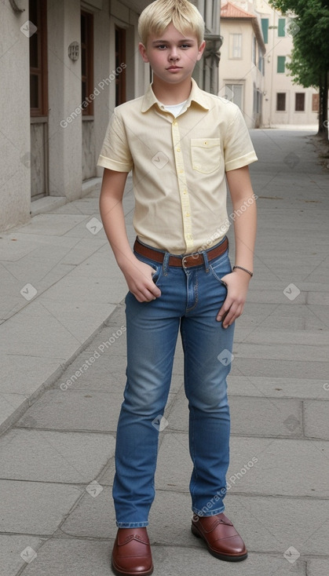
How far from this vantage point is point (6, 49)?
30.7ft

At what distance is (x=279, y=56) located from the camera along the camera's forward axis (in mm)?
69875

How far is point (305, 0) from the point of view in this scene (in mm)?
19906

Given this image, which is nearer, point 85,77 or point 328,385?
point 328,385

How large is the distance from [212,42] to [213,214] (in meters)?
20.9

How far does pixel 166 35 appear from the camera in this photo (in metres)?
2.53

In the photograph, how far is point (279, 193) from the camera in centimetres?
1430

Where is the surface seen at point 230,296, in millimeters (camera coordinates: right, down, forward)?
(196, 24, 2691)

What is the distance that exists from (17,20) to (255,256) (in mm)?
3662

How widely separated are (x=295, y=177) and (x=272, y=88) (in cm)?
5487

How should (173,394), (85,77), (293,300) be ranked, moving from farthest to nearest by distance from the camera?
(85,77) → (293,300) → (173,394)

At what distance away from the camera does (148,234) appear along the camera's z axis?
2.69 m

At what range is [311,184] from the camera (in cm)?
1600

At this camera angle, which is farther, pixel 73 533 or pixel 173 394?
pixel 173 394

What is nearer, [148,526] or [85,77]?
[148,526]

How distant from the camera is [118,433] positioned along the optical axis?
281cm

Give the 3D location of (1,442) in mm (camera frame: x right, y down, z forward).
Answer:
(-679, 648, 3787)

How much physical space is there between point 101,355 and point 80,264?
8.69 feet

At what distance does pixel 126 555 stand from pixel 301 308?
4.04 meters

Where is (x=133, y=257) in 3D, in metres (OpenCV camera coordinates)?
(-0.09, -0.09, 2.65)

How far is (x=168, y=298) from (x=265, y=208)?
9.80 meters

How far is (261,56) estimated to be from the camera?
67.3 metres

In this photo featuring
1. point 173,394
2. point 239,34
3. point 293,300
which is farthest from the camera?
point 239,34
